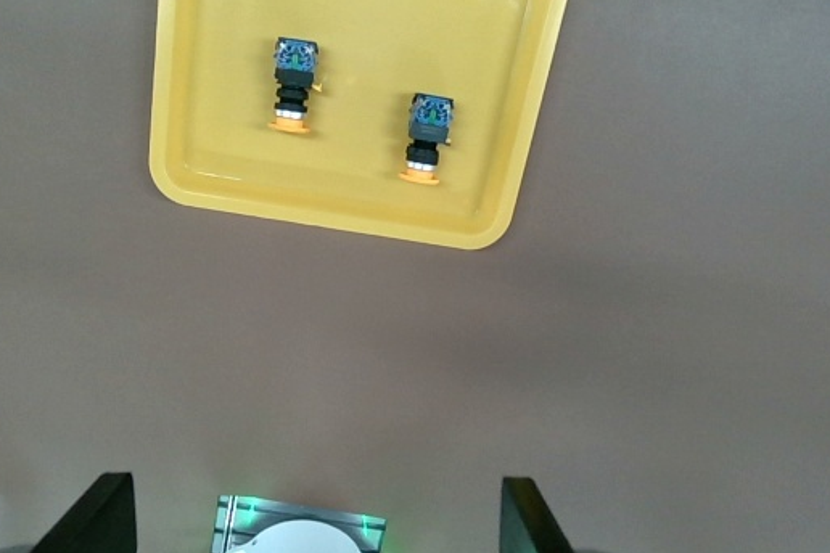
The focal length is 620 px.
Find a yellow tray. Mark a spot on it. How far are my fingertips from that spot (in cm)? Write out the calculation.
Where the fingertips would meet: pixel (325, 492), depth ≈ 16.4 cm
Yellow tray: pixel (410, 5), depth ≈ 54.0 cm
Ahead = object depth - fingertip depth = 54.0 - 16.4 = 37.6 cm
Right of the fingertips ≈ 5.0 cm
Down from the fingertips ≈ -28.7 cm
Distance = sqrt(ahead^2 + right^2 + down^2) = sqrt(37.6^2 + 5.0^2 + (-28.7)^2) = 47.6 cm
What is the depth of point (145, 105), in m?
0.563
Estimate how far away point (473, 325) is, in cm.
64.3
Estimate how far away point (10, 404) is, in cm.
66.3
